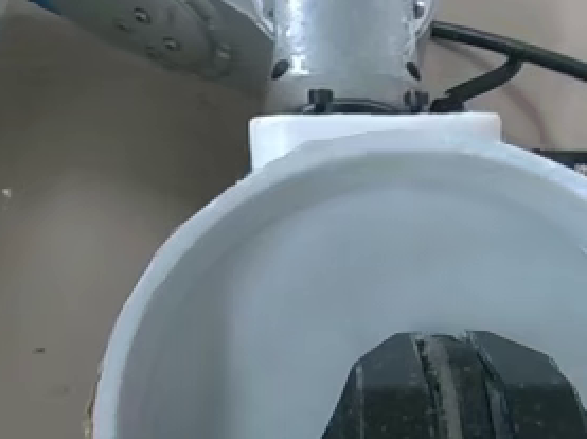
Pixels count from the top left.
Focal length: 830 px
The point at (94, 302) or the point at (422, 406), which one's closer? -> The point at (422, 406)
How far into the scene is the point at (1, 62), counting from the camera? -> 12.5 in
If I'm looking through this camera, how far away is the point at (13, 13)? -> 13.0 in
